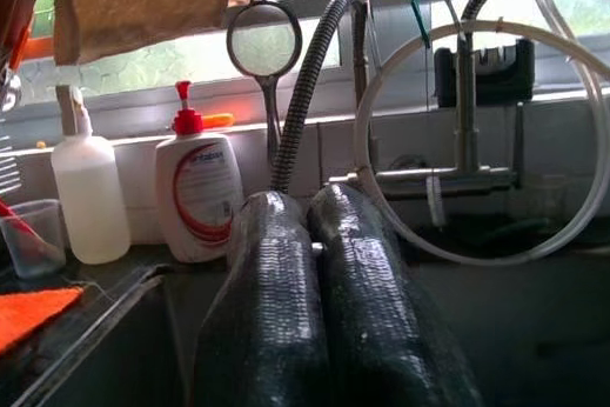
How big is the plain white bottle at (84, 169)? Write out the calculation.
Real size ≈ 20.3 cm
Edges: (67, 84), (104, 263)
Size in pixels = sqrt((104 - 67)^2 + (263 - 84)^2) = 183 px
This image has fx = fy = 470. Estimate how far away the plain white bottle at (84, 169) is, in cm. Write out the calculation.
Distance = focal length * real size / size in pixels = 470 * 20.3 / 183 = 52.1 cm
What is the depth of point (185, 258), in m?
0.504
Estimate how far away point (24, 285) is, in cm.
49.9
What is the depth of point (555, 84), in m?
0.466
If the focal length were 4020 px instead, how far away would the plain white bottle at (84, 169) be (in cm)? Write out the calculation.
Distance = focal length * real size / size in pixels = 4020 * 20.3 / 183 = 445.9 cm
